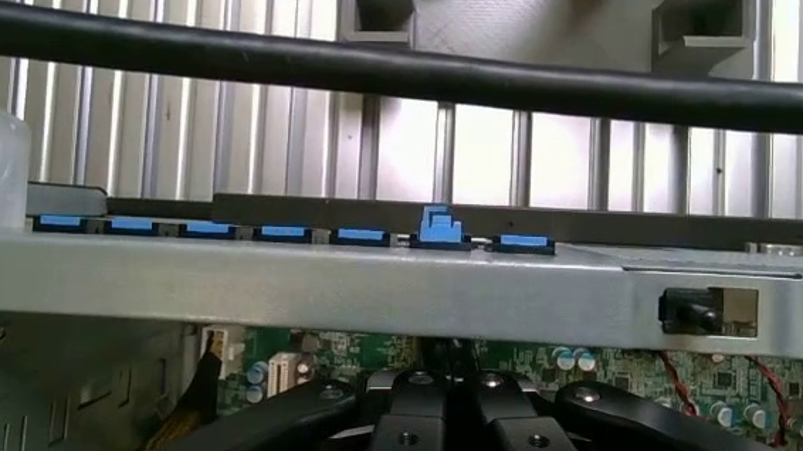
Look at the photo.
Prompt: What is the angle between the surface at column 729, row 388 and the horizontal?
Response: 2°.

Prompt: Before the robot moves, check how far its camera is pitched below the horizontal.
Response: 85°.

